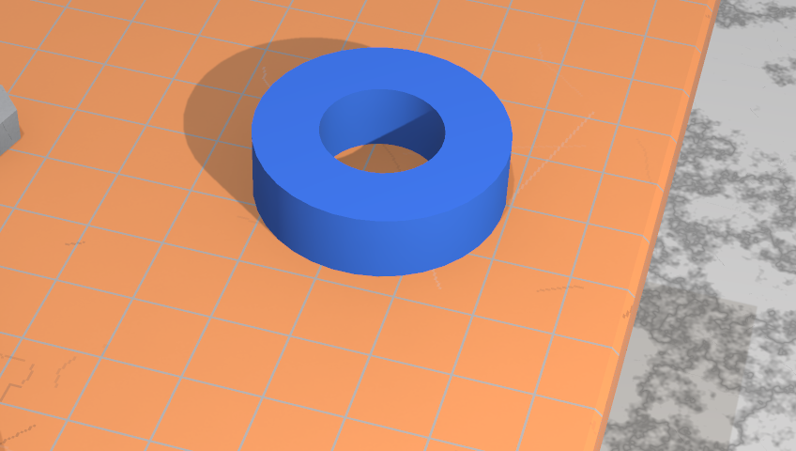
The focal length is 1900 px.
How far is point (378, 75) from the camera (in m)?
0.495
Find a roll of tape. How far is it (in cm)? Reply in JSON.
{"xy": [380, 206], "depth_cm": 46.0}
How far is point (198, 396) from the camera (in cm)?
44.0
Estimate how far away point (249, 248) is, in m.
0.474
